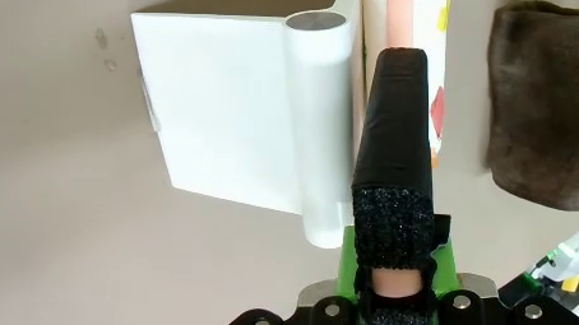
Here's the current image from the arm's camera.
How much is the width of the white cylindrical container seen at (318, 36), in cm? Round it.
2 centimetres
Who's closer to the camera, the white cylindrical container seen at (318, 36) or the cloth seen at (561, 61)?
The white cylindrical container
